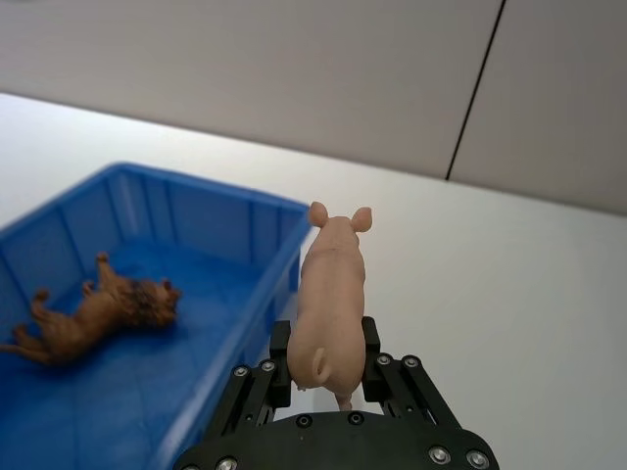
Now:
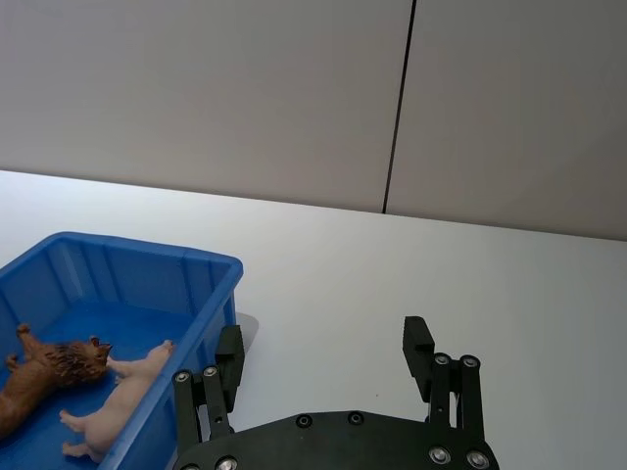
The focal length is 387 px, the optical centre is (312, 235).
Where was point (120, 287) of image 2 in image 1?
[177, 227]
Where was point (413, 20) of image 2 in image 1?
out of view
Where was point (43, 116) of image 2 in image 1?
[98, 45]
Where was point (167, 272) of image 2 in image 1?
[230, 215]
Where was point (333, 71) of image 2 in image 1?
[418, 16]
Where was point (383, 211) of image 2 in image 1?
[447, 177]
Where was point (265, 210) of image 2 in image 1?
[322, 165]
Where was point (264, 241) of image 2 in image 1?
[321, 196]
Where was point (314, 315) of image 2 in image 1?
[379, 278]
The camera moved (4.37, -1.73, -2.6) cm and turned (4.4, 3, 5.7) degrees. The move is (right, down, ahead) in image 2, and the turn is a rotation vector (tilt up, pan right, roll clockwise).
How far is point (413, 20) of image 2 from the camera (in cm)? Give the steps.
In image 1: out of view, so can't triangulate
Estimated depth ≈ 41.7 cm
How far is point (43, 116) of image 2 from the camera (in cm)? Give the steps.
In image 1: (98, 45)
Lens distortion: small
With the camera's turn undone = (98, 45) rotated by (-4.4, -3, -5.7) degrees = (62, 98)
Parallax in x = 62 - 43 = 19 px
Pixels from centre = 62 - 312 = -250 px
Depth = (focal length * move right - pixels from centre * move ahead) / parallax = (387 * 4.37 - (-250) * (-2.6)) / 19 = (1691.19 - 650) / 19 = 1041.19 / 19 = 54.8 cm
